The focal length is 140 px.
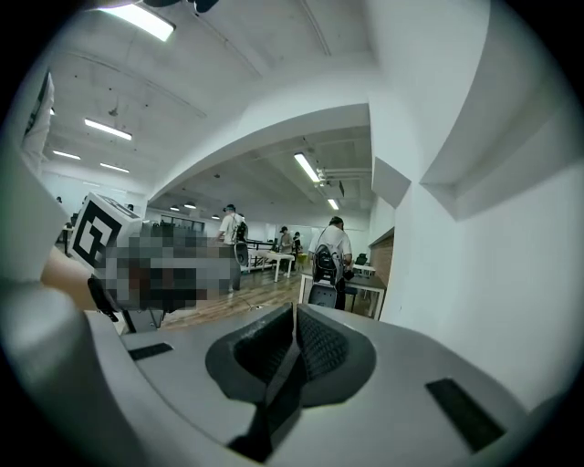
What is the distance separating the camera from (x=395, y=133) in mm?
496

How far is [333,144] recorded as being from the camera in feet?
8.055

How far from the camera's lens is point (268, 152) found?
3011mm

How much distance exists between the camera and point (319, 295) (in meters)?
1.601

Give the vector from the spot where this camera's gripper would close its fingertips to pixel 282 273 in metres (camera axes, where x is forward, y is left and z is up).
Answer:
(5.285, 0.368, -1.403)

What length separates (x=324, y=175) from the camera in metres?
3.153

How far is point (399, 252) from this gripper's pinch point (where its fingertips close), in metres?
0.786

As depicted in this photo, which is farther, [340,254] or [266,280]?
[266,280]

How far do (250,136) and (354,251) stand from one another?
5801mm

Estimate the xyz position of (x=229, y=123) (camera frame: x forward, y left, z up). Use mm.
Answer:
(1476, 847, 1540)

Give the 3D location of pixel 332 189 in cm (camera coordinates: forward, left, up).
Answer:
(397.4, -123.4, 143.8)

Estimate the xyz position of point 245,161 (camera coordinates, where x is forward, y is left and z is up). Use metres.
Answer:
(3.460, 1.300, 2.079)

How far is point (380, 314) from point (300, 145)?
3.331m

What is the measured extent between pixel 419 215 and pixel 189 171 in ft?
10.329

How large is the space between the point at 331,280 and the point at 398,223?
1.020m

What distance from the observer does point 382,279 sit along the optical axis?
6.439ft

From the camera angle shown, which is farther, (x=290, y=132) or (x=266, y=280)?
(x=266, y=280)

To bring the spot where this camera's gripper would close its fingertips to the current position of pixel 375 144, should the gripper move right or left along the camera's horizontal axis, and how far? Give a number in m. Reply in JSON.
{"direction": "right", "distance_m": 0.421}

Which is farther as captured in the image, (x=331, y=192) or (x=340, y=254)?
(x=331, y=192)

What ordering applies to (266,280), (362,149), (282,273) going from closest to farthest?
(362,149), (266,280), (282,273)

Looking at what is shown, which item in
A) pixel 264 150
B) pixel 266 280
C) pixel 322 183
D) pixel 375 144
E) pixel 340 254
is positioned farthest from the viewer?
pixel 266 280

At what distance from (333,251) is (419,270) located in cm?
104.4

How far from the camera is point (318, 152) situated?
9.335 feet

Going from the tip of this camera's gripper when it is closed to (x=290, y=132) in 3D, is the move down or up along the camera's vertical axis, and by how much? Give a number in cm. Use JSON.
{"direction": "up", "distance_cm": 103.4}

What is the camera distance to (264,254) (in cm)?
474.4

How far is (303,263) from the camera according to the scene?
18.266ft

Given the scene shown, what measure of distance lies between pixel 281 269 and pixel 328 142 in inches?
177.60
